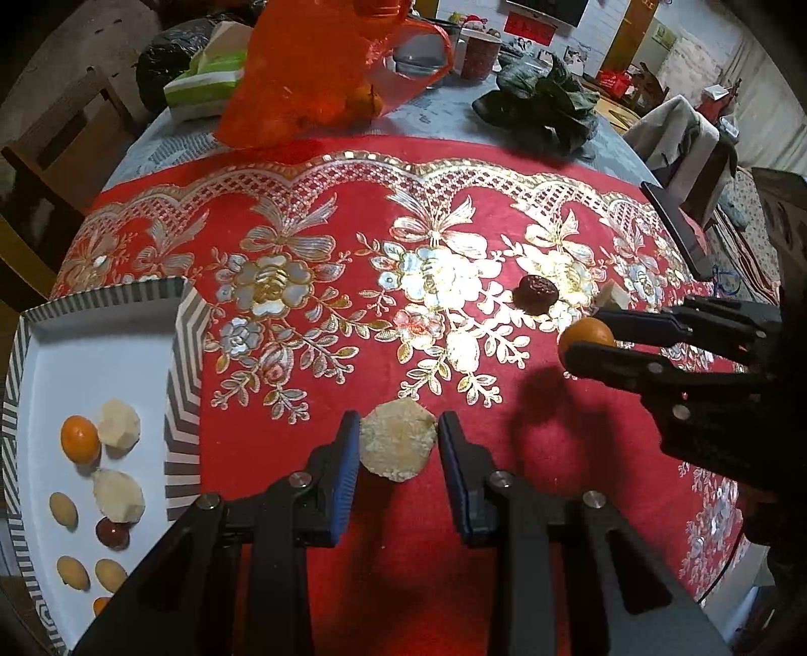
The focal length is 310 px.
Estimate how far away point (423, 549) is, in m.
0.14
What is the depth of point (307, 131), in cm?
24.8
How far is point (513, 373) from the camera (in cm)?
17.8
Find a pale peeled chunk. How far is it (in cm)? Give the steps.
Position in the image: (399, 433)
Edges: (379, 475), (411, 399)
Size in pixels = sqrt((411 - 379)**2 + (475 - 399)**2) = 82 px
Actual size ~ 3.2 cm
Distance = focal length * actual size / size in pixels = 310 * 3.2 / 82 = 12.1 cm
